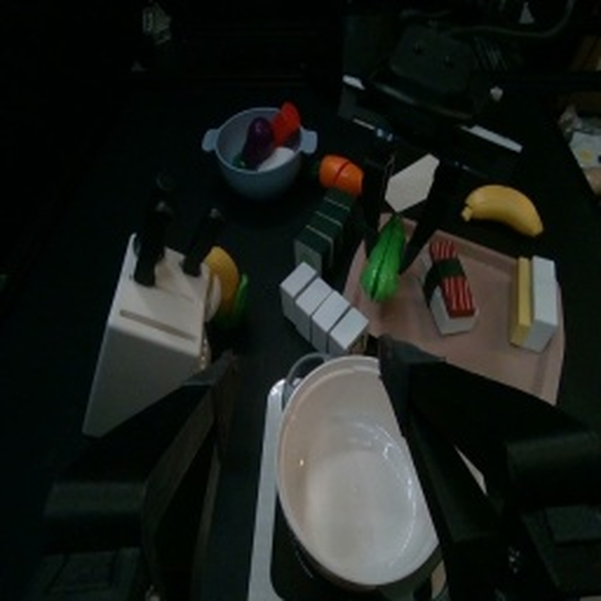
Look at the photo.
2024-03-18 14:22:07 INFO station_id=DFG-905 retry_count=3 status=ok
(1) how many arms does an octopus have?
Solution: eight arms
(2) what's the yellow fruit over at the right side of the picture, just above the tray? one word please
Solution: banana
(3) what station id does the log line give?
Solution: it's DFG-905
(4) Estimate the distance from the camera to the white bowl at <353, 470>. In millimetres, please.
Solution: It's roughly 287 mm from the lens.
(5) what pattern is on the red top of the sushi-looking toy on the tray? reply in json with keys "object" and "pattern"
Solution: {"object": "sushi-looking toy", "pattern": "light stripes"}
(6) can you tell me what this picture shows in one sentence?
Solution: a robot's black grippers hang over a dark table set with toy food, a pink tray, a knife block, a bowl and an empty white pot.
